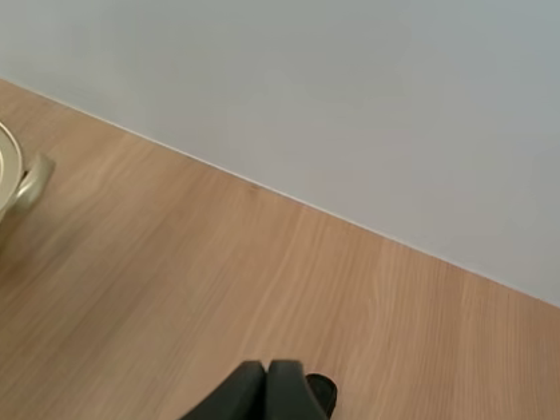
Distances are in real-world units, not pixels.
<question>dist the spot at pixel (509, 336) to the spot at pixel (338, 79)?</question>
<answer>26.0 centimeters</answer>
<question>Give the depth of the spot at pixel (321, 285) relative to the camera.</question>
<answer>42.2 centimeters</answer>
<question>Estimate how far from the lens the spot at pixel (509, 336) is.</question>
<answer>42.5 centimeters</answer>
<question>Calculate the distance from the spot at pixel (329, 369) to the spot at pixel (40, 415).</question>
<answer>18.3 centimeters</answer>
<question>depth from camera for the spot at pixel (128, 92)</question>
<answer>48.4 centimeters</answer>
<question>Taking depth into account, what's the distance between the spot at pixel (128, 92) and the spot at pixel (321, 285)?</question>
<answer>24.4 centimeters</answer>
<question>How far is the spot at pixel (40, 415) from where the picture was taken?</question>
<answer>30.3 centimeters</answer>
